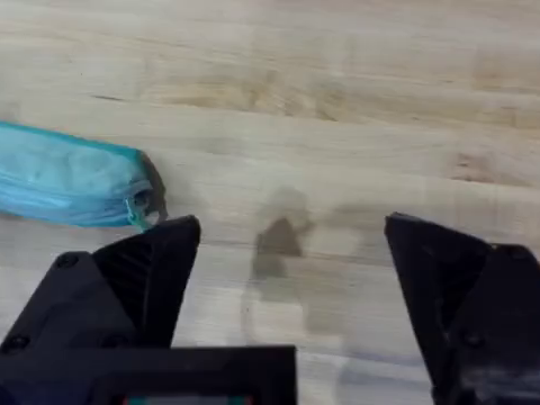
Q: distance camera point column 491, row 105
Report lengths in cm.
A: About 39.2 centimetres.
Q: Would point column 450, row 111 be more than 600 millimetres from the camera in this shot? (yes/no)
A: No
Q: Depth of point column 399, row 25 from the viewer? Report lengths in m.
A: Estimated at 0.406 metres.
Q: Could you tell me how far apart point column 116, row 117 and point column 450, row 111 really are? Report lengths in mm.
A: It comes to 335 millimetres.
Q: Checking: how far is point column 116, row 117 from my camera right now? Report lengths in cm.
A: 42.6 centimetres from the camera.
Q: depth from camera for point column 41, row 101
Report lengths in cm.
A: 43.4 centimetres, roughly.
